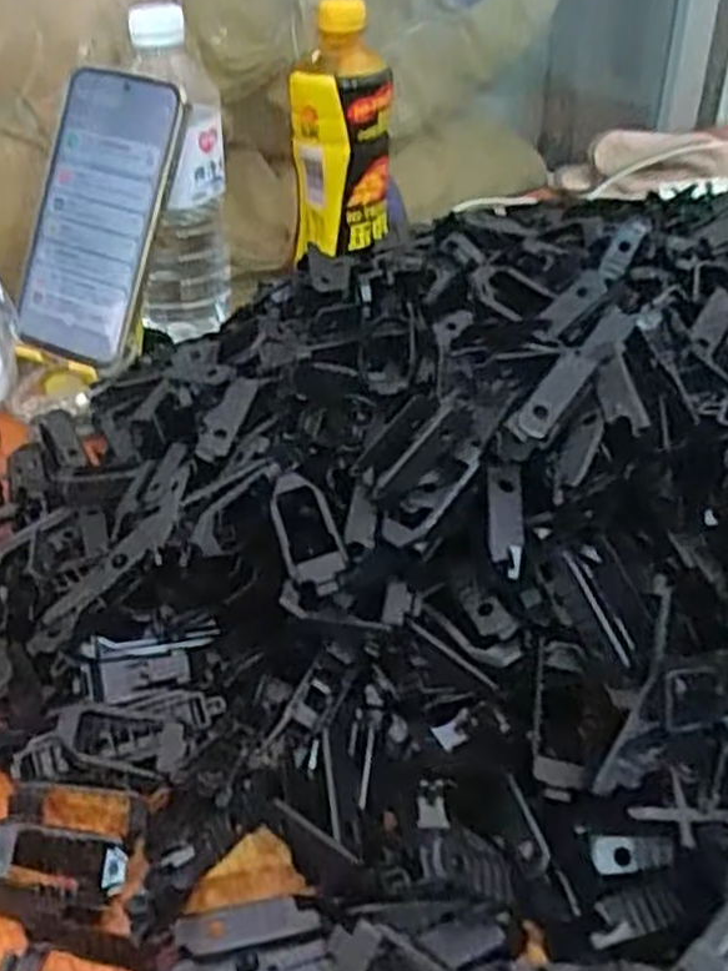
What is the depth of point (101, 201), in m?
0.534
